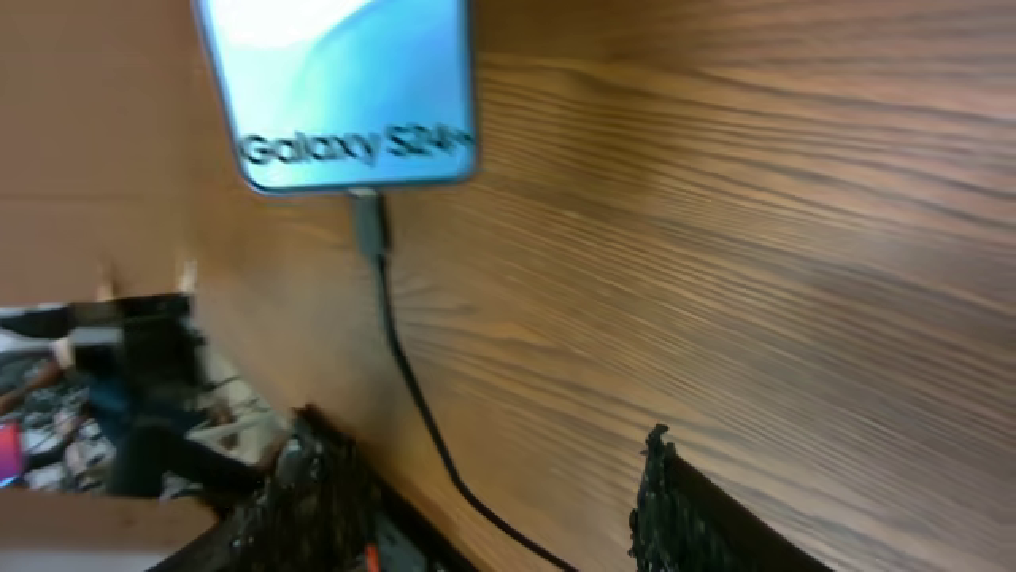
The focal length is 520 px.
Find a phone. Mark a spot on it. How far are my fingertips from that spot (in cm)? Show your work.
Where the fingertips would meet: at (502, 473), depth ≈ 9.5 cm
Phone: at (343, 72), depth ≈ 14.9 cm
Forward = object depth - fingertip depth = 14.9 - 9.5 = 5.4 cm
Right of the fingertips ≈ -4.6 cm
Down from the fingertips ≈ -9.6 cm
Total distance = √(forward² + right² + down²) = √(5.4² + (-4.6)² + (-9.6)²) = 11.9 cm
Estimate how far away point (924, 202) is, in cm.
19.1
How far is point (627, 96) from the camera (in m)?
0.269
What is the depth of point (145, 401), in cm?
275.9
